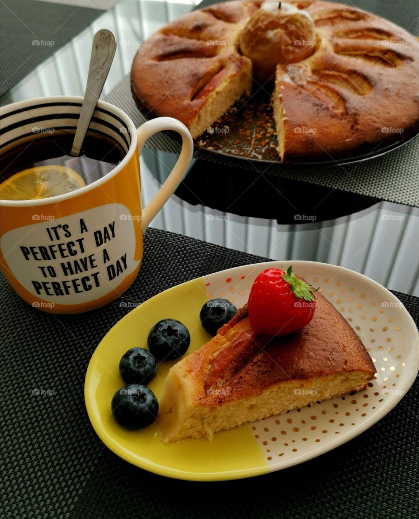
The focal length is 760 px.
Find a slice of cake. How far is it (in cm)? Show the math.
Pixel: (262, 374)
Opposite edges: (161, 407), (362, 343)
Span in pixels = sqrt((362 - 161)**2 + (407 - 343)**2) = 211 px
Real span ~ 9.7 cm
Distance from the camera = focal length * real span / span in pixels = 760 * 9.7 / 211 = 34.9 cm
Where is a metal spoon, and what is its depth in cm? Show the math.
Pixel: (94, 83)
Opposite edges: (75, 156), (107, 30)
Span in pixels = sqrt((107 - 75)**2 + (156 - 30)**2) = 130 px
Real span ~ 6.3 cm
Distance from the camera = focal length * real span / span in pixels = 760 * 6.3 / 130 = 36.8 cm
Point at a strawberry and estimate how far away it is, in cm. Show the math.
Pixel: (279, 302)
Opposite edges: (252, 327), (304, 280)
Span in pixels = sqrt((304 - 252)**2 + (327 - 280)**2) = 70 px
Real span ~ 3.2 cm
Distance from the camera = focal length * real span / span in pixels = 760 * 3.2 / 70 = 34.7 cm
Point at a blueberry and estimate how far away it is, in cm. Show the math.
Pixel: (134, 406)
Opposite edges: (112, 401), (158, 412)
Span in pixels = sqrt((158 - 112)**2 + (412 - 401)**2) = 47 px
Real span ~ 2.1 cm
Distance from the camera = focal length * real span / span in pixels = 760 * 2.1 / 47 = 34.0 cm
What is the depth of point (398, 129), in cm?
49.2
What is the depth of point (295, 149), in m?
0.48
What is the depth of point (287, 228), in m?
0.45
